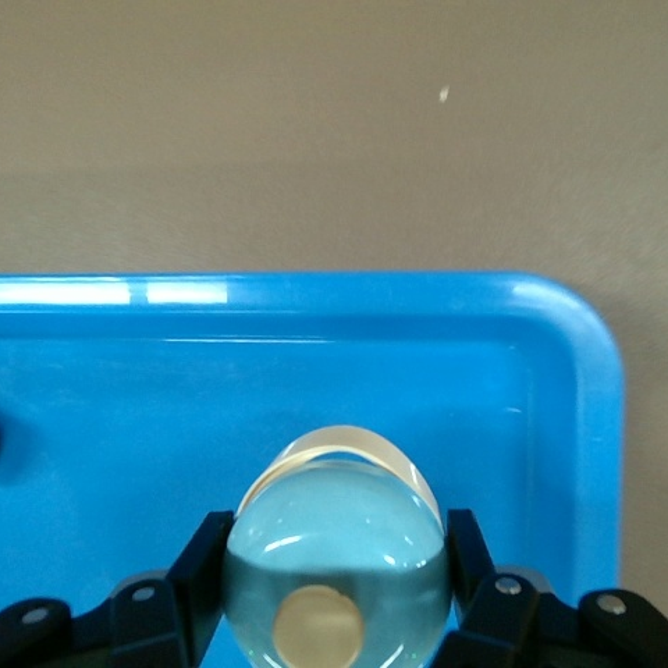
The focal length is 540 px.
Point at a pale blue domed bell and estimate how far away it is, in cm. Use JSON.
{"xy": [337, 586], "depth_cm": 11.9}
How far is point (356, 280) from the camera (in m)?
0.172
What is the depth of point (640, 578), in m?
0.200
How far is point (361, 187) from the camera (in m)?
0.204
